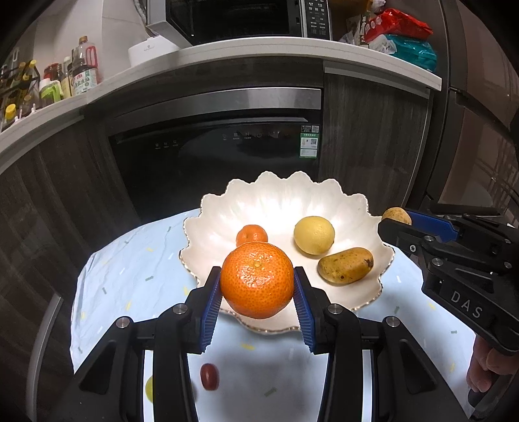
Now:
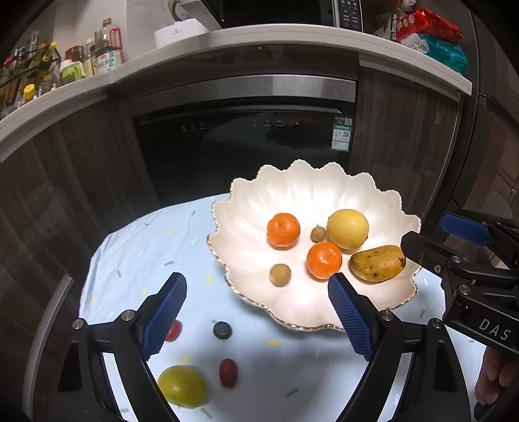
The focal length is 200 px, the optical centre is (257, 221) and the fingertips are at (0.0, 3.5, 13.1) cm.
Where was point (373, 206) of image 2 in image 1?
[339, 211]
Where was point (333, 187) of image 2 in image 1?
[300, 195]
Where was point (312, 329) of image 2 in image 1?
[278, 332]
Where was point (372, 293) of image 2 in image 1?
[338, 294]
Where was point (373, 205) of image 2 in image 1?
[340, 210]
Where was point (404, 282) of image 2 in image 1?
[370, 282]
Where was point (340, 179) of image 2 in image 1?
[307, 187]
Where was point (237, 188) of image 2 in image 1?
[207, 203]
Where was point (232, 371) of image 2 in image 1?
[212, 374]
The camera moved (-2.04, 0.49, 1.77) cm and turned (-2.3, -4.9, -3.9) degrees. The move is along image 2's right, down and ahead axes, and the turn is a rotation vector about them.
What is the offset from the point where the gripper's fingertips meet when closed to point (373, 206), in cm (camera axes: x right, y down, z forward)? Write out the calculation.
Same point in image 1: (339, 211)
Lens distortion: too large to triangulate
Estimated depth: about 28.8 cm
Right of the camera: about 19.0 cm
Down from the camera: about -2.3 cm
From the fingertips = (right, down, depth) - fingertips = (19.0, -2.3, 28.8) - (0.0, 3.5, 13.1) = (19.0, -5.8, 15.7) cm
Between the fingers? no
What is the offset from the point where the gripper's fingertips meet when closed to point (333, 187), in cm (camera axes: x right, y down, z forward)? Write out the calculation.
Same point in image 1: (300, 195)
Lens distortion: too large to triangulate
Estimated depth: about 33.0 cm
Right of the camera: about 13.4 cm
Down from the camera: about -5.9 cm
From the fingertips = (right, down, depth) - fingertips = (13.4, -5.9, 33.0) - (0.0, 3.5, 13.1) = (13.4, -9.4, 19.9) cm
Between the fingers? no
